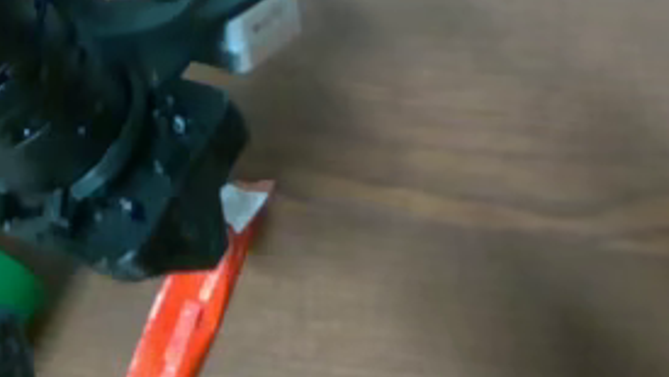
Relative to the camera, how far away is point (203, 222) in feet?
0.937

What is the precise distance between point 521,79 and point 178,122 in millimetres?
250

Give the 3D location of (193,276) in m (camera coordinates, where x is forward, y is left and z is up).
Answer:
(0.395, 0.066, -0.040)

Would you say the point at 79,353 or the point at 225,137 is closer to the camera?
the point at 225,137

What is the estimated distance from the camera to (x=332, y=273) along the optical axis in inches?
15.75

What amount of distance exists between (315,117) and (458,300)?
133mm

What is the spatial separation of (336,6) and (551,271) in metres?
0.215

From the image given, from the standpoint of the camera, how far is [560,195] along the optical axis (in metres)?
0.414

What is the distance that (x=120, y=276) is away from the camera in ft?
0.871

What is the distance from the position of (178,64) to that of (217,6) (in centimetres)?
2.4

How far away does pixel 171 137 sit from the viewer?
0.268 meters

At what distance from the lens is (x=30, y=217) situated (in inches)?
10.57

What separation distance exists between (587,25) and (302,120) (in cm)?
18.8

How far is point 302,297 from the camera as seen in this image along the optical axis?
15.56 inches

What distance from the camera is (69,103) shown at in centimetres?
23.6

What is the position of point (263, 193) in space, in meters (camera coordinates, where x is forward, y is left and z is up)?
(0.424, 0.036, -0.001)

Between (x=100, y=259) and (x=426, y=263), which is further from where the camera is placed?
(x=426, y=263)

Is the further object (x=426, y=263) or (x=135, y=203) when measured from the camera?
(x=426, y=263)

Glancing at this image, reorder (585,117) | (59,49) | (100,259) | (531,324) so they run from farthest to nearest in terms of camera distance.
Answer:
1. (585,117)
2. (531,324)
3. (100,259)
4. (59,49)

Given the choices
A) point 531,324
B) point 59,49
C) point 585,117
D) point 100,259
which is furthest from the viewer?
point 585,117

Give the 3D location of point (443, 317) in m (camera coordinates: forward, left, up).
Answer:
(0.385, -0.053, -0.061)

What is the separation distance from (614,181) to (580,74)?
7.5 cm

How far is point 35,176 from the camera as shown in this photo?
0.243 metres
